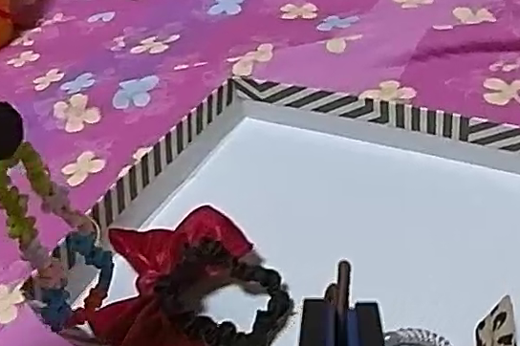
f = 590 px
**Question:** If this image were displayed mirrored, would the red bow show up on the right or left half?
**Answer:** right

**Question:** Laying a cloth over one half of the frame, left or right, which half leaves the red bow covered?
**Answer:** left

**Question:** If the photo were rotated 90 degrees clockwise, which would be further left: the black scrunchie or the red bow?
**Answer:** the red bow

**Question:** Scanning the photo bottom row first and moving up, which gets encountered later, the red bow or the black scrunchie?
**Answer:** the black scrunchie

